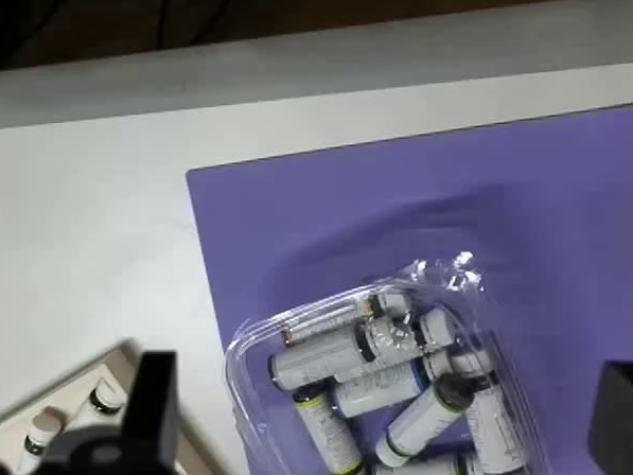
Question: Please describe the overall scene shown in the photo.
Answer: A clear plastic container holding several small labelled bottles rests on a purple mat, which lies on a white surface. More small bottles sit in a light wooden holder at the lower left. Dark gripper parts are visible at the lower edges of the picture.

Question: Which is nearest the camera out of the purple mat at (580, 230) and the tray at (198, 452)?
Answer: purple mat

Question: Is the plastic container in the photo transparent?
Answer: Yes, the plastic container is transparent.

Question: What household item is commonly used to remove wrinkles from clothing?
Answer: A clothes iron

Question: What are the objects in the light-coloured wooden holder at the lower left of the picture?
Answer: Small bottles with white labels

